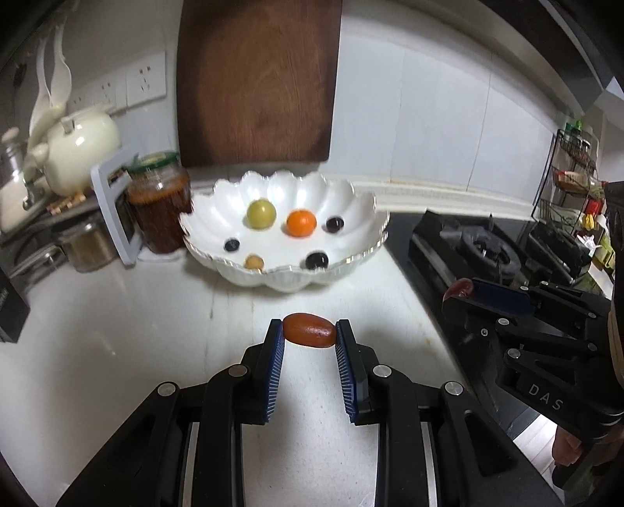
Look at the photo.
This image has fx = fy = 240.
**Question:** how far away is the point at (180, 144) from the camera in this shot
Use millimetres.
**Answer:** around 334 millimeters

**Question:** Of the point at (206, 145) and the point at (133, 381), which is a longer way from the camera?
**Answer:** the point at (206, 145)

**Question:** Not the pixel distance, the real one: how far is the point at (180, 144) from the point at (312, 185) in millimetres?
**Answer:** around 254 millimeters

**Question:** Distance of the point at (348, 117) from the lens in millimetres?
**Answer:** around 384 millimeters

